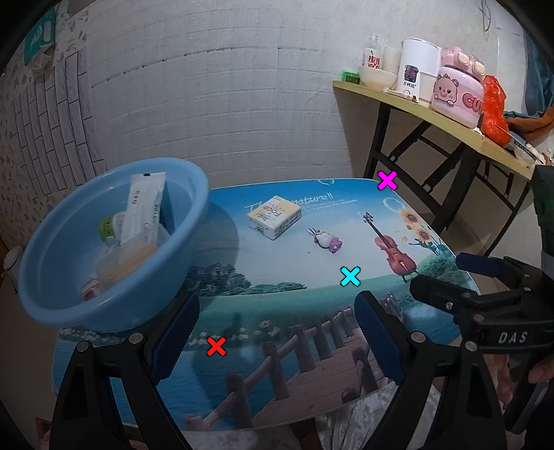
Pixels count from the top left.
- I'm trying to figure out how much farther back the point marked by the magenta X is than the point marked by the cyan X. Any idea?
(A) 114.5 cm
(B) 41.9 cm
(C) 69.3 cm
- C
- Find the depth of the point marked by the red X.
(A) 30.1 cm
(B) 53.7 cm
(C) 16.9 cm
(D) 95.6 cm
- C
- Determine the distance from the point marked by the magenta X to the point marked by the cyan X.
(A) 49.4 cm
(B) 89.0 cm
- B
